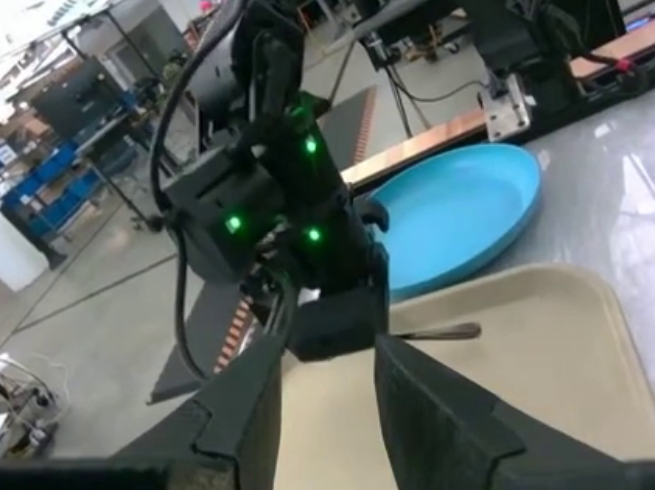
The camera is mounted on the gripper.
### find the forward offset of the tray located at (x=553, y=358) from the fingertips along the approach axis
1) 5.2 centimeters 2) 11.3 centimeters 3) 2.4 centimeters 4) 24.4 centimeters
4

### Should the end effector go left or right so it's aligned with the tray located at (x=553, y=358)?
1) left 2) right
2

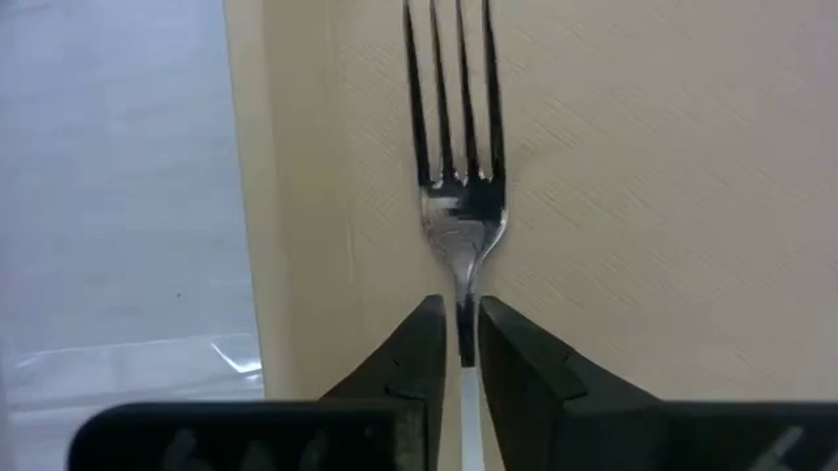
### find the forward offset of the fork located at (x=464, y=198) from the fingertips along the approach axis
1) 4.4 centimeters 2) 2.1 centimeters
1

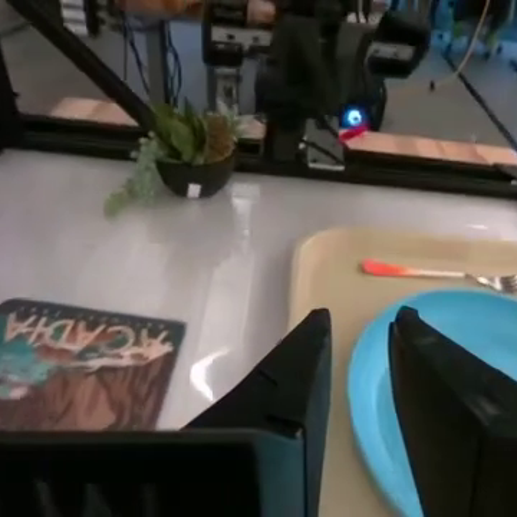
### find the forward offset of the plate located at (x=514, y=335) from the fingertips along the approach axis
1) 13.1 centimeters 2) 28.4 centimeters
2

